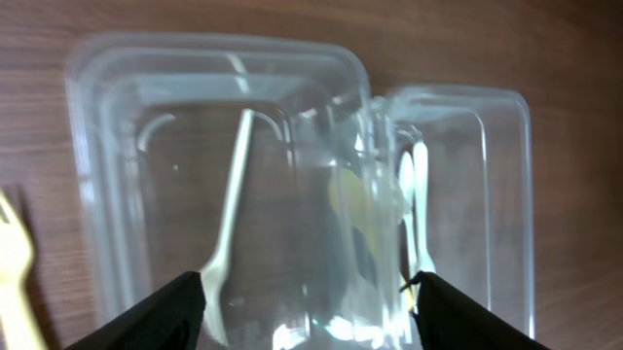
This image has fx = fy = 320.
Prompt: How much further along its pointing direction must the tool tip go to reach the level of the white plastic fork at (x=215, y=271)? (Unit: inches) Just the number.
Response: 4.2

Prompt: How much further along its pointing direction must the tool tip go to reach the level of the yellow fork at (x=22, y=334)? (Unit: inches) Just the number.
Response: 2.0

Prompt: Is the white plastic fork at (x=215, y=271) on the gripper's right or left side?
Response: left

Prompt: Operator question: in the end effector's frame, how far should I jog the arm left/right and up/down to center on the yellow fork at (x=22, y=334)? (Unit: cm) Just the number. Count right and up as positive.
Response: [-16.7, -9.1]

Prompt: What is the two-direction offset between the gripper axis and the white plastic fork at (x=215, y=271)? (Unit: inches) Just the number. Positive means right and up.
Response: [-2.8, -3.7]

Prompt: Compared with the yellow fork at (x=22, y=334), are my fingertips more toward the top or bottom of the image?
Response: top

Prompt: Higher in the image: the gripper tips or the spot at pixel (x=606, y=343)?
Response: the gripper tips

